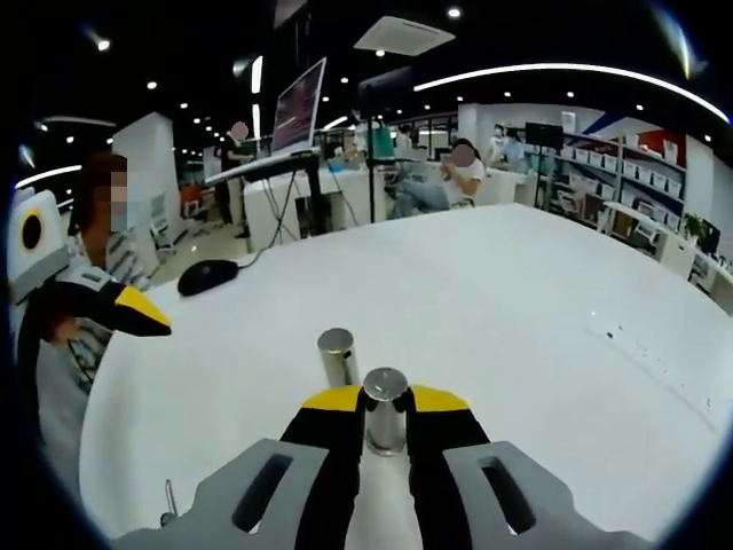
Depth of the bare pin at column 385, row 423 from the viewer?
Its depth is about 0.107 metres.
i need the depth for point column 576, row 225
0.581 metres or so.
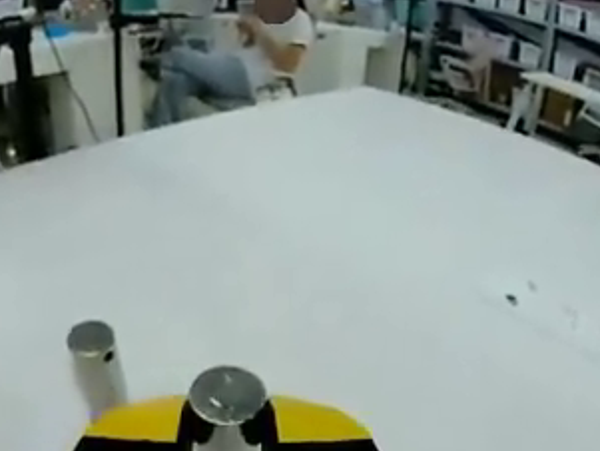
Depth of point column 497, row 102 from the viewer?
Its depth is about 4.414 metres.
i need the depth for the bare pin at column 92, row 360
0.138 metres or so.
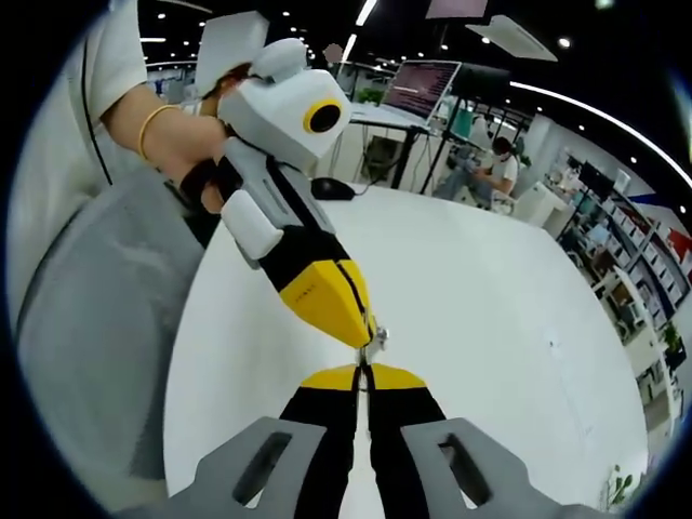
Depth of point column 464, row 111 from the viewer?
Its depth is about 1.344 metres.
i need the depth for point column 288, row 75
0.090 metres or so.
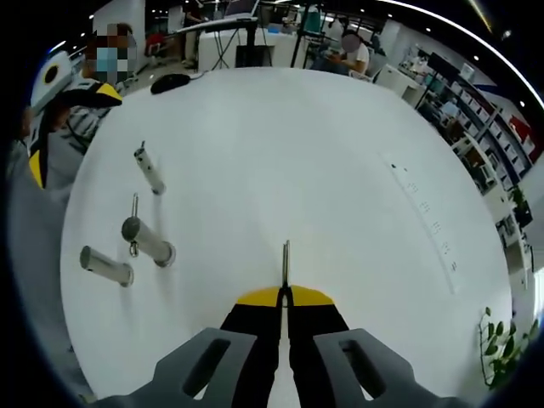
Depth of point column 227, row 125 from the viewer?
Its depth is about 0.257 metres.
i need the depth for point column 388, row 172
0.267 metres or so.
